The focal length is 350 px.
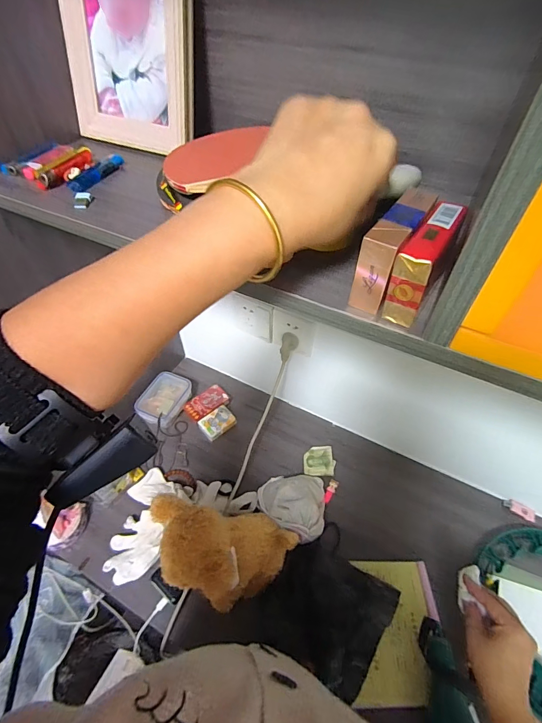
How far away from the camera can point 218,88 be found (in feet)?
1.431

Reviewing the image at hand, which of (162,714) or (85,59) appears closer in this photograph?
(162,714)

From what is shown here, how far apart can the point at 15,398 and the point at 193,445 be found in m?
0.655

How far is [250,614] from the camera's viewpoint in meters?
0.601

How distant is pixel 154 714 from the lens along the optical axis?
0.677 feet

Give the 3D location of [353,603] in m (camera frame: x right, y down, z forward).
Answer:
(0.136, 0.400, 0.580)

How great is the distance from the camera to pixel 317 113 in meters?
0.203

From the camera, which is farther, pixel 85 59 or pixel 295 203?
pixel 85 59

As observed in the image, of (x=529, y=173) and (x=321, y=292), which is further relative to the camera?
(x=321, y=292)

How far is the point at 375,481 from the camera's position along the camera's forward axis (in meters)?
0.763

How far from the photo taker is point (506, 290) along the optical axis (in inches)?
7.64

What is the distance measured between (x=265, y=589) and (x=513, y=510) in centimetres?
52.2

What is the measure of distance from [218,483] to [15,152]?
0.629 m

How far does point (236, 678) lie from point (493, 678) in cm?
32.8

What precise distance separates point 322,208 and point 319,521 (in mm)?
589

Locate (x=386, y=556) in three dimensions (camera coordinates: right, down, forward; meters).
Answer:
(0.216, 0.365, 0.657)

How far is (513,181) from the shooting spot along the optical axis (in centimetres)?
16.0

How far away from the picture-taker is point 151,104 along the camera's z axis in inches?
17.01

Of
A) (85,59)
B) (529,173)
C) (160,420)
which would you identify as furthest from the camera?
(160,420)

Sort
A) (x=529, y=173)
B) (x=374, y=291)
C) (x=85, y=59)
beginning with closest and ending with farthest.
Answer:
(x=529, y=173) < (x=374, y=291) < (x=85, y=59)

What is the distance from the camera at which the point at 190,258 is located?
190 millimetres

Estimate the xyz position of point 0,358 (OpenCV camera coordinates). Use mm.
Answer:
(-136, -2, 177)

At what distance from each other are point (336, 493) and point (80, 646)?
2.899 feet
